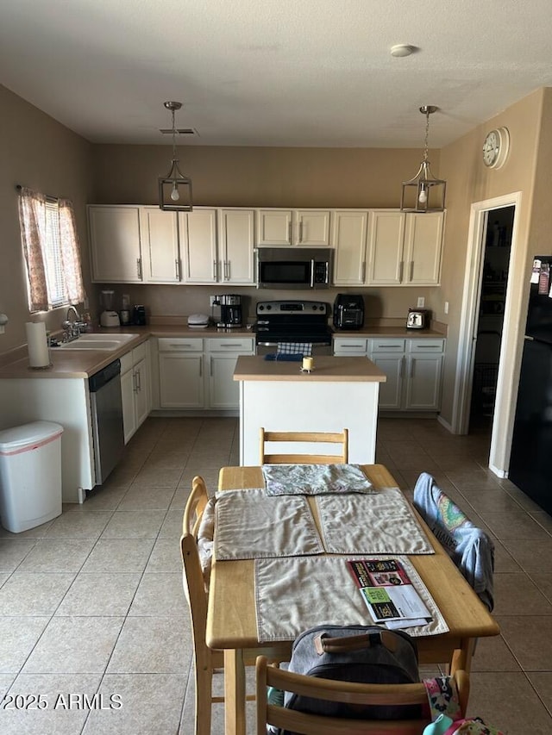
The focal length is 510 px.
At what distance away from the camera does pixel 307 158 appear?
5.30m

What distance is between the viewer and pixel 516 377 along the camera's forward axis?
365cm

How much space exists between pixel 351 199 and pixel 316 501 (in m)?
4.27

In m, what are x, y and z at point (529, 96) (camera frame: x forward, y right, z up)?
(3.41, 1.70, 1.82)

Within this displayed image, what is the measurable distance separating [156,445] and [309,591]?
332 cm

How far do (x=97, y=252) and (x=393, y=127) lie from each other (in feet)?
10.0

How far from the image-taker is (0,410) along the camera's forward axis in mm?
3258

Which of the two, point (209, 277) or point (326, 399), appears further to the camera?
point (209, 277)

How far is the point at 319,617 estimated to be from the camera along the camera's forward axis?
1234mm

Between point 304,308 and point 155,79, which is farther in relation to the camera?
point 304,308

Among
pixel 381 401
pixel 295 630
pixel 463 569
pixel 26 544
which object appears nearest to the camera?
pixel 295 630

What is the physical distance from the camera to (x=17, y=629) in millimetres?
2211

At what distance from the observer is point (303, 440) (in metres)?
2.37

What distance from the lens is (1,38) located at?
2582 millimetres

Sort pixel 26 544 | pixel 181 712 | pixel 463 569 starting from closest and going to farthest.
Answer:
1. pixel 463 569
2. pixel 181 712
3. pixel 26 544

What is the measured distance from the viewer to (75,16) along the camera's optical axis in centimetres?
234

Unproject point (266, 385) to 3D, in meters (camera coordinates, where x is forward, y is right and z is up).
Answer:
(3.34, -0.07, -0.12)

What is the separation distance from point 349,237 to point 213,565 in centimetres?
425

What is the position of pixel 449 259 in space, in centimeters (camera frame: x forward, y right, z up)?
(499, 171, 106)

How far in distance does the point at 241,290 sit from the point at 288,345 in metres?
1.81

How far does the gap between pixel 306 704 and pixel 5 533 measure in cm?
261

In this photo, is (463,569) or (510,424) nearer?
(463,569)

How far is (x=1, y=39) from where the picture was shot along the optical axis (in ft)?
8.50
